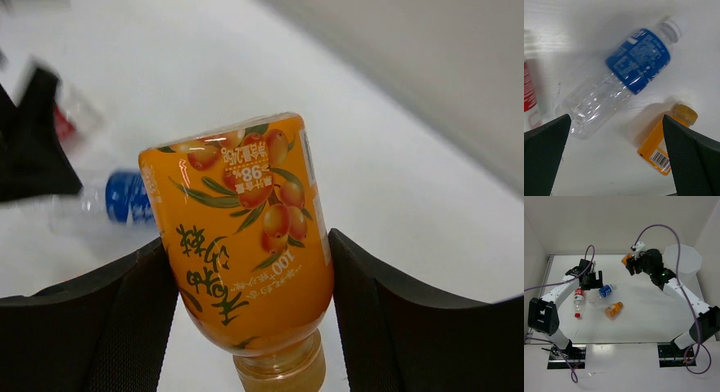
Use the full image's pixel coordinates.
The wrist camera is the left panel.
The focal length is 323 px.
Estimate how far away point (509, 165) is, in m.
0.472
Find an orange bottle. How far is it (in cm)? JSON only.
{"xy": [241, 245], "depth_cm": 9.9}
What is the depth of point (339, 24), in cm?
48.6
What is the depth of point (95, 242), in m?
0.392
